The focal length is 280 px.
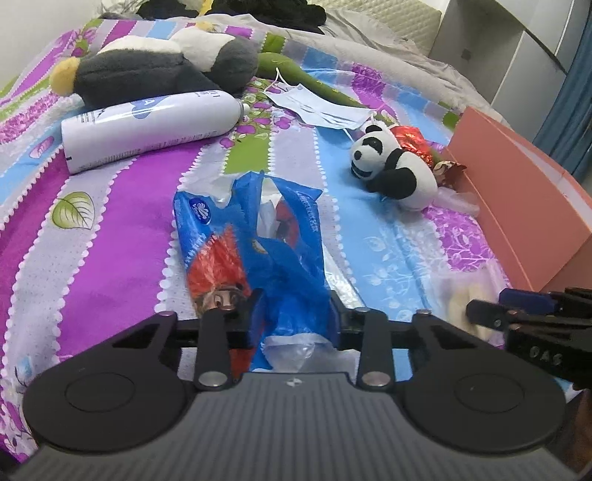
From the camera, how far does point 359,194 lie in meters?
0.283

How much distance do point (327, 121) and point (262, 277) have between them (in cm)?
31.6

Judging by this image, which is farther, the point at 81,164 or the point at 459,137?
the point at 459,137

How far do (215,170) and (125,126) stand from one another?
0.109m

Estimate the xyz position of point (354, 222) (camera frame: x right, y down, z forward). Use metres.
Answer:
(0.055, -0.010, 0.253)

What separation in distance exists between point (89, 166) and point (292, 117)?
282mm

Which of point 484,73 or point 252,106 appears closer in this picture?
point 252,106

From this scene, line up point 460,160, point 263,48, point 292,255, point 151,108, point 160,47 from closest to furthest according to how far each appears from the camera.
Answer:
point 292,255 → point 151,108 → point 160,47 → point 460,160 → point 263,48

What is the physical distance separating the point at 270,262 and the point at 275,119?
0.928 ft

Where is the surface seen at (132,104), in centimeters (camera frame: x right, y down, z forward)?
(-17.2, -13.5, 23.2)

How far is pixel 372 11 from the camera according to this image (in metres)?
1.400

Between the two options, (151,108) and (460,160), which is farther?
(460,160)

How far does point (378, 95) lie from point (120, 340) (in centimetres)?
67.1

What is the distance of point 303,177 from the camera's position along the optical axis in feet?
0.940

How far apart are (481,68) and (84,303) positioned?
2.509 m

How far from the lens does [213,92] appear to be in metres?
0.294

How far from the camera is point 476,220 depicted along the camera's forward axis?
31.2 centimetres

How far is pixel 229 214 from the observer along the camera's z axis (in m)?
0.154

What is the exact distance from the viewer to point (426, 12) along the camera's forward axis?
1.376 m

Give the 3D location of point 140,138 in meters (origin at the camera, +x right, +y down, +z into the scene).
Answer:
(-0.160, -0.098, 0.242)

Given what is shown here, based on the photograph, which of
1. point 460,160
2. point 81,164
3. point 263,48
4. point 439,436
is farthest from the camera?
point 263,48

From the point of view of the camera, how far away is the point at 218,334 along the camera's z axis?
8.0 centimetres

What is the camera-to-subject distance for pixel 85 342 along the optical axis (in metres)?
0.119
